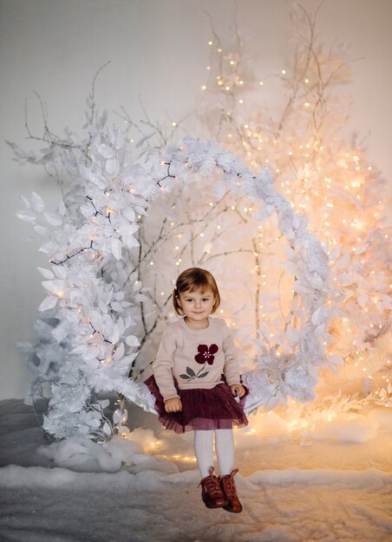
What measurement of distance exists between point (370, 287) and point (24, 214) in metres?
1.69

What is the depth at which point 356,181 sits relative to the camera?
3.10m

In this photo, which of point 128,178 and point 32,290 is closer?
point 128,178

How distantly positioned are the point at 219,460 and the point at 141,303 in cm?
136

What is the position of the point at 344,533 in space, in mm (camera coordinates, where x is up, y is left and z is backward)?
(-826, -467, -1778)

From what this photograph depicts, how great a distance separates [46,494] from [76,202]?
139 cm

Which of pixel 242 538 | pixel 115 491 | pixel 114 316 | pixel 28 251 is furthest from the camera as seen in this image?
pixel 28 251

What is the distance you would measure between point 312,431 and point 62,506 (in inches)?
49.6

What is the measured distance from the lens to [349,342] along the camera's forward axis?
9.80 ft

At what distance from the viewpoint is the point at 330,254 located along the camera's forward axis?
89.6 inches

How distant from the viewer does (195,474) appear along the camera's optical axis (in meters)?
2.24

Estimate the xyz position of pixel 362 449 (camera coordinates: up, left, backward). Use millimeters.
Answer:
(-793, -736, -2510)

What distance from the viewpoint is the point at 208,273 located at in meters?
2.18

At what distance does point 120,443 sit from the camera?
251 cm

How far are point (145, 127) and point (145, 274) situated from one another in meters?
0.88

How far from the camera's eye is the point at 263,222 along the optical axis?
331 cm

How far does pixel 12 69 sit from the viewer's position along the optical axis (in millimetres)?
3312

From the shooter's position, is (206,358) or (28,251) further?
(28,251)

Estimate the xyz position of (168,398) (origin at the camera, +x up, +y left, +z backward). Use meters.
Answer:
(-0.46, 0.10, -2.04)

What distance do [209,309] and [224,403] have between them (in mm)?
353

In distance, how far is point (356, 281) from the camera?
279 centimetres

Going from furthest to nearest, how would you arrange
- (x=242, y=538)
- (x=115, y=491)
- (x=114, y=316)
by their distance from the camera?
(x=114, y=316)
(x=115, y=491)
(x=242, y=538)
